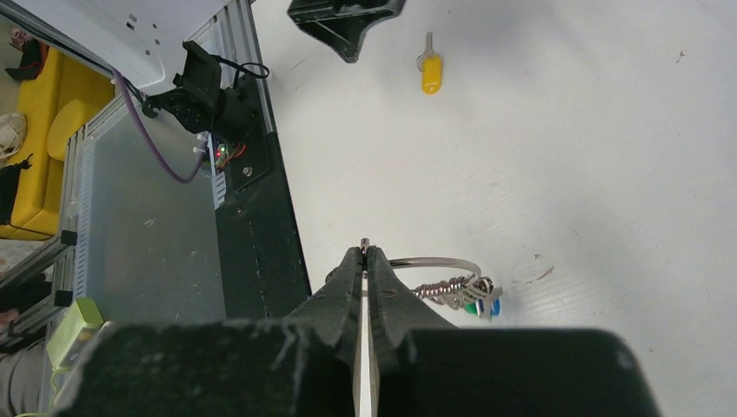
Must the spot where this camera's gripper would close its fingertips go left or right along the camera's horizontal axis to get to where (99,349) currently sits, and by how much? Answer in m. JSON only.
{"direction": "left", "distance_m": 0.022}

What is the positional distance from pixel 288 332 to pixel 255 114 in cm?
56.8

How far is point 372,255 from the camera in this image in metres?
0.130

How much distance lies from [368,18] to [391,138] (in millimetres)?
163

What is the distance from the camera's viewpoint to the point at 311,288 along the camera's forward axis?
1.408 feet

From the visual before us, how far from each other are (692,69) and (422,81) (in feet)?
0.789

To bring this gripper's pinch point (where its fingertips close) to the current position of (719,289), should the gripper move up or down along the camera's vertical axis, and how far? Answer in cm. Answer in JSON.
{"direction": "down", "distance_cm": 3.7}

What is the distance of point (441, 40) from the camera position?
0.438 metres

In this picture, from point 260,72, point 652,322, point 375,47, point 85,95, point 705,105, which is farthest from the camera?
point 85,95

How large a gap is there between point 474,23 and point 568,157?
197 millimetres

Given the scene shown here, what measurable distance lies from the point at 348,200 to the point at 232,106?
23.2 centimetres

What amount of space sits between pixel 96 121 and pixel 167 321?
58.2 centimetres

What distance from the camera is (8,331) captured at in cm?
71.3

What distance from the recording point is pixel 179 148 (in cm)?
64.5

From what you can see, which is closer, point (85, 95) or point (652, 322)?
point (652, 322)

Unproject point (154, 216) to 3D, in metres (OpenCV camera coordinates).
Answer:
(-0.360, 0.008, 0.625)

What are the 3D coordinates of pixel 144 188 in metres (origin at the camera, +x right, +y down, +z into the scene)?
(-0.399, -0.042, 0.663)

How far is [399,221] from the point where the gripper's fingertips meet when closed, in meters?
0.250

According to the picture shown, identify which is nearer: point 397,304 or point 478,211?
point 397,304

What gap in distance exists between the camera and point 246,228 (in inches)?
19.91

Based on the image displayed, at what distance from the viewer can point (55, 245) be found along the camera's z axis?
0.724 meters

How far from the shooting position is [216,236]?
1.748ft

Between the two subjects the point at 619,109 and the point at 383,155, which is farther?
the point at 383,155

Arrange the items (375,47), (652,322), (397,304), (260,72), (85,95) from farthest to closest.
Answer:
(85,95) → (260,72) → (375,47) → (652,322) → (397,304)

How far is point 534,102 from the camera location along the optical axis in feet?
1.190

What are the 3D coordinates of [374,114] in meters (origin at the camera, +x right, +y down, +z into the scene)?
(0.006, -0.118, 0.456)

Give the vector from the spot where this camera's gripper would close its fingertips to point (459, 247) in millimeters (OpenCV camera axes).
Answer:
(88, 16, 209)
